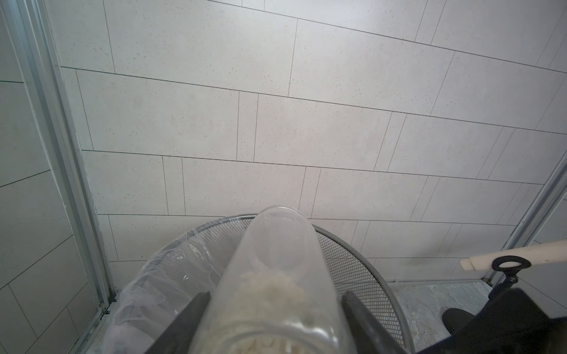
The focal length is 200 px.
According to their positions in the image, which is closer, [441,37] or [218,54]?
[218,54]

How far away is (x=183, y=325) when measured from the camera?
0.233 feet

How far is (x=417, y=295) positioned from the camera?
564 mm

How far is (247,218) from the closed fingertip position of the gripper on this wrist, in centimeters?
21.3

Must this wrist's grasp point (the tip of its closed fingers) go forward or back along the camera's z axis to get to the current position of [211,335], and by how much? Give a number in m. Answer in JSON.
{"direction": "back", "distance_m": 0.024}

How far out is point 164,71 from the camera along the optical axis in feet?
1.167

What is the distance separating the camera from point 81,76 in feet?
1.124

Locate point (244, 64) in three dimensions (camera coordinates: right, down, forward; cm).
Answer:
(-5.8, -21.1, 36.7)

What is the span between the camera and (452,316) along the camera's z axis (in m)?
0.512

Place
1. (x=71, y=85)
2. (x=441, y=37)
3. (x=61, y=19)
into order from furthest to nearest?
(x=441, y=37)
(x=71, y=85)
(x=61, y=19)

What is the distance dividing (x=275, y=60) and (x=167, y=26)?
0.188 meters

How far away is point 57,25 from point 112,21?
7.9cm

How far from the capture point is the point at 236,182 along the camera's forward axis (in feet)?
1.474

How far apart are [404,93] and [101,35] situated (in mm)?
575

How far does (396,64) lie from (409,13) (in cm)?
7.8

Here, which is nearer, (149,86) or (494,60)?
(149,86)

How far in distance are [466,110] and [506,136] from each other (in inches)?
5.85

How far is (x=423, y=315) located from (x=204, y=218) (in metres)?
0.600

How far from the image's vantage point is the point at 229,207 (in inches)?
18.46

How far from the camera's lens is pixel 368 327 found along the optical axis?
0.225 ft

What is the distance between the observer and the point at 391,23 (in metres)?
0.374

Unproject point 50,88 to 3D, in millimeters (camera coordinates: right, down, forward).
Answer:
(-365, -150, 322)

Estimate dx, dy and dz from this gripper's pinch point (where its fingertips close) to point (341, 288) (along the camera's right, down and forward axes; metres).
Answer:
(0.085, 0.073, 0.158)

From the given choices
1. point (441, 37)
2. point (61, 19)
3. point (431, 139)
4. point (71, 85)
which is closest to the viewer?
point (61, 19)

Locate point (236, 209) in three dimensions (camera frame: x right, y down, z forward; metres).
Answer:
(-0.094, 0.054, 0.473)

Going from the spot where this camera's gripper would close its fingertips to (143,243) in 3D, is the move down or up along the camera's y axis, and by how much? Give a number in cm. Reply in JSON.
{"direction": "down", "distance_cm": 7.8}

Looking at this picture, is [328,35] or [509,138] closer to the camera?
[328,35]
